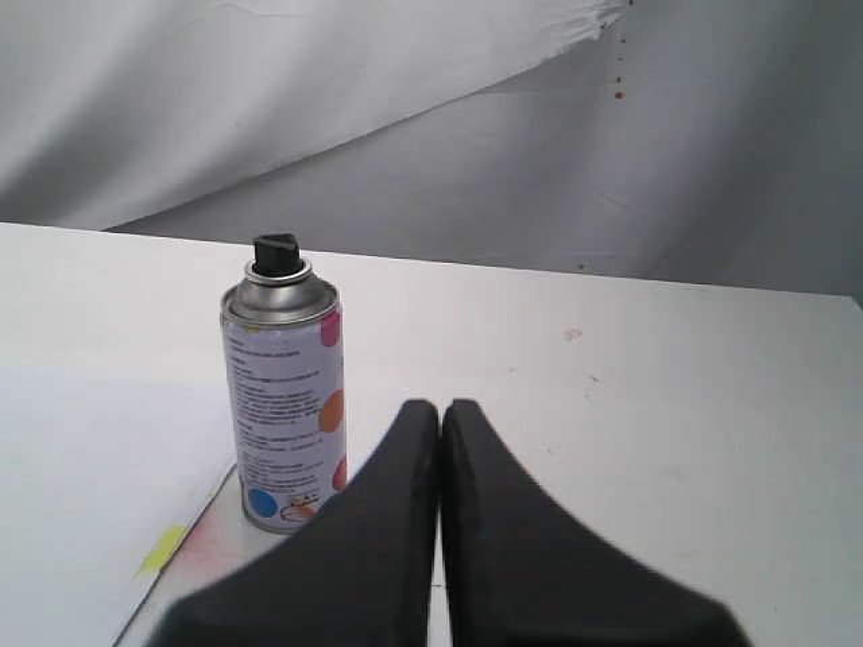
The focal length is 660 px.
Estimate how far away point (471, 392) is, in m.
0.497
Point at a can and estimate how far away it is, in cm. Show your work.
Position in the image: (283, 392)
Edge pixels: (228, 386), (343, 381)
Size in pixels = sqrt((343 - 228)**2 + (386 - 381)**2) = 115 px
True size ~ 5.9 cm
Depth = focal length * true size / size in pixels = 660 * 5.9 / 115 = 33.9 cm
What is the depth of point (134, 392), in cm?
48.2
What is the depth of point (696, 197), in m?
0.920
